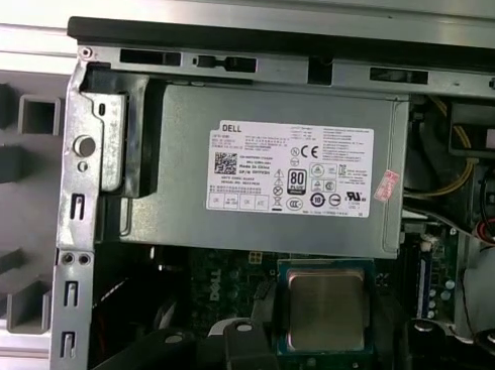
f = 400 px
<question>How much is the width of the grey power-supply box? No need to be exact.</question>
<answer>3 inches</answer>
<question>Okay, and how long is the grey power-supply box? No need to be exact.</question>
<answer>5 inches</answer>
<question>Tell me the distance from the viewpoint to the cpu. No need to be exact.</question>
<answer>6 inches</answer>
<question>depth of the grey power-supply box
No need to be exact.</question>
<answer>7 inches</answer>
